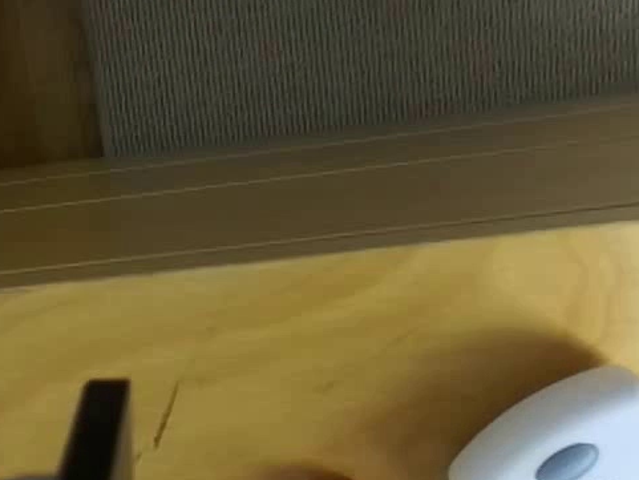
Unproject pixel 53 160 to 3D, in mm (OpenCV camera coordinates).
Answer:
(-287, -87, 1035)

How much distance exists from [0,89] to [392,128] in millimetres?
423

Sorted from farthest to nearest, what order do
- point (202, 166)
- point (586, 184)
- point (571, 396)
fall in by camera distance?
1. point (202, 166)
2. point (586, 184)
3. point (571, 396)

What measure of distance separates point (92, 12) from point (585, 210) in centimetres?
81.7

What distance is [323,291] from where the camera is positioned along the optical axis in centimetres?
28.5

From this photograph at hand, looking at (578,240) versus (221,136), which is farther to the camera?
(221,136)

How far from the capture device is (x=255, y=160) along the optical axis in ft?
2.496

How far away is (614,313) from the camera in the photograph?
290mm

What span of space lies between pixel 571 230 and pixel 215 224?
152 mm

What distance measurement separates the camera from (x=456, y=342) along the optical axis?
28.9 centimetres

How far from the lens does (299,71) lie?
1.034 metres

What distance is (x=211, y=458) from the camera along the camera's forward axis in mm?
292

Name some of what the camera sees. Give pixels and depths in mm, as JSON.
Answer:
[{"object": "light-brown wooden worktop", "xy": [275, 345], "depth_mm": 287}]

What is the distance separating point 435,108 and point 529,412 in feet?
2.592

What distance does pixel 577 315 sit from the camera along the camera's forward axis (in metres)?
0.290

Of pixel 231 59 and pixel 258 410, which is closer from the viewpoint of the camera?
pixel 258 410

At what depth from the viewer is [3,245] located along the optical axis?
39.2cm

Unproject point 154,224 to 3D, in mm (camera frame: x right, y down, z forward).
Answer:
(-71, -7, 413)
